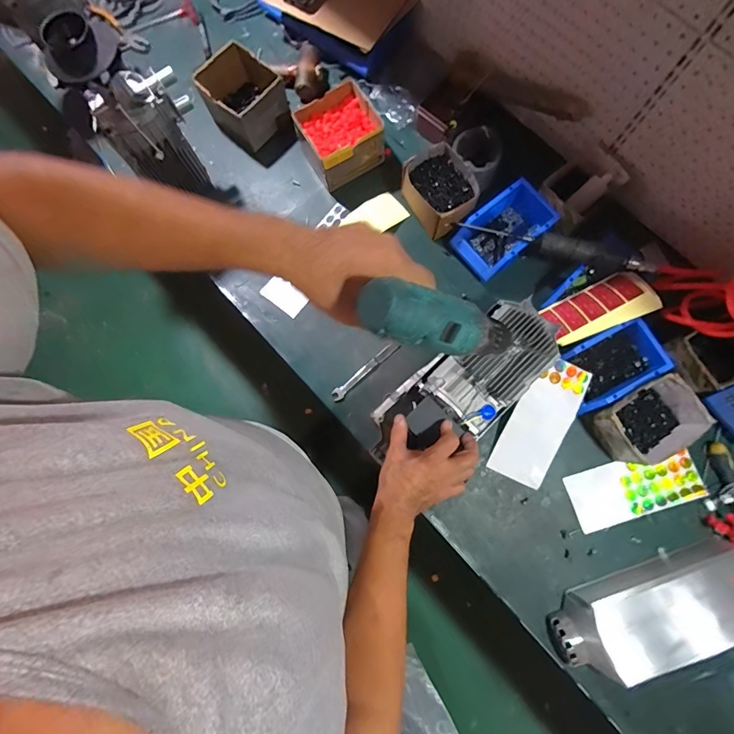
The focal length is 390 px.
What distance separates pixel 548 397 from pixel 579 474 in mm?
164

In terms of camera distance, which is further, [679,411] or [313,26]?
[313,26]

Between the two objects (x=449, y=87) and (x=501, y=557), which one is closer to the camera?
(x=501, y=557)

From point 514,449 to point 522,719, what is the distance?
1220 millimetres

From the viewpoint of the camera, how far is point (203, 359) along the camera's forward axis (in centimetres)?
159.3

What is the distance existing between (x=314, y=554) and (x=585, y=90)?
898mm

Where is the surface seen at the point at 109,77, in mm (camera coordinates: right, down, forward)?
(-392, -442, 589)

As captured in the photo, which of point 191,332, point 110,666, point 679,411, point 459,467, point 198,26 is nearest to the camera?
point 110,666

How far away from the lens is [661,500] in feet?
2.379

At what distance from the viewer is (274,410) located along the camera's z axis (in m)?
1.502

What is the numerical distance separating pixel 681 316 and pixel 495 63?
629mm

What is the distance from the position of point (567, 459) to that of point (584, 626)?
10.93 inches

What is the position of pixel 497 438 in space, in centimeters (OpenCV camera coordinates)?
(25.3, 13.8, 74.8)

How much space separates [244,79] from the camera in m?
0.866

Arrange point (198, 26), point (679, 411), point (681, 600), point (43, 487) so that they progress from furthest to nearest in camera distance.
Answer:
point (198, 26) > point (679, 411) > point (681, 600) > point (43, 487)

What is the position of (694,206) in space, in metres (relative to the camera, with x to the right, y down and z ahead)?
(0.606, -0.298, 0.715)

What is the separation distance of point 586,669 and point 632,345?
0.584 m

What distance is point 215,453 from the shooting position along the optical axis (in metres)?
0.282

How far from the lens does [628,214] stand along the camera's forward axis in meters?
0.788

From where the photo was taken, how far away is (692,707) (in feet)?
2.276

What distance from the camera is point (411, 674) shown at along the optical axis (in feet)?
4.218

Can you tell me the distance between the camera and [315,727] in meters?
0.228

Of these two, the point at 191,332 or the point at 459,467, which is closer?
the point at 459,467
